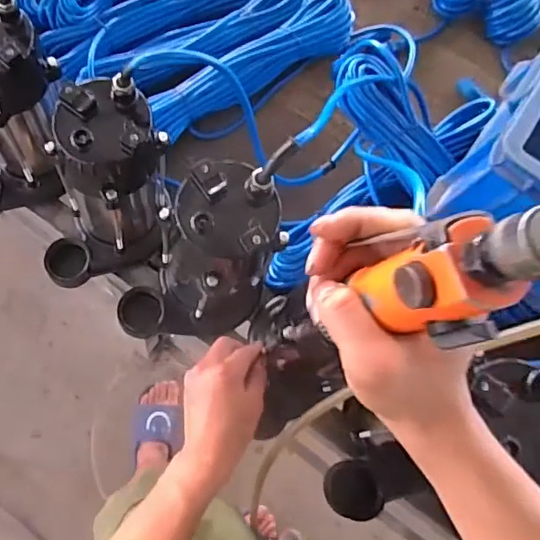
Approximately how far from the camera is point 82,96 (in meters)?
0.435

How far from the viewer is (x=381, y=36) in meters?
0.785

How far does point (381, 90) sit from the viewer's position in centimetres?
63.9

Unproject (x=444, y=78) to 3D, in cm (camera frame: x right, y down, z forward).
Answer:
(22.6, -26.4, 80.0)

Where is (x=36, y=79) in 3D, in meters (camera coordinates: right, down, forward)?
(-0.232, -0.189, 0.495)

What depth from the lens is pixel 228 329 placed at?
2.045 ft

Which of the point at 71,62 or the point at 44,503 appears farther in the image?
the point at 44,503

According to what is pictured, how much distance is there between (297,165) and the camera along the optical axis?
0.767 meters

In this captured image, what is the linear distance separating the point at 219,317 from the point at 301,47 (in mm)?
382

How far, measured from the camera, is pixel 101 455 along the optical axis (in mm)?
1196

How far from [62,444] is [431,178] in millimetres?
1088

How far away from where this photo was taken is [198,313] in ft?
1.954

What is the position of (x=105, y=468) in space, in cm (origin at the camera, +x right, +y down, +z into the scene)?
(-38.0, 45.2, 120.8)

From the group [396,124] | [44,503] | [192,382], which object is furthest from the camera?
[44,503]

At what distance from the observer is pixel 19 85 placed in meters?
0.479

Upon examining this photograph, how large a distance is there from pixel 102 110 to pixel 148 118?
0.041 meters

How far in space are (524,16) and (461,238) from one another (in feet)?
2.378

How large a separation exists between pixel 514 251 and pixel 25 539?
1.346 m

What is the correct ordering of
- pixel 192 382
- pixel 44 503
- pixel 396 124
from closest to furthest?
1. pixel 192 382
2. pixel 396 124
3. pixel 44 503

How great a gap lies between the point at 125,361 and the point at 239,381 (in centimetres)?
93.6

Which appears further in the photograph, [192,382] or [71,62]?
[71,62]

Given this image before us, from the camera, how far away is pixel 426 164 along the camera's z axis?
0.655 m

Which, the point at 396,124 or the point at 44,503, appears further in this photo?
the point at 44,503
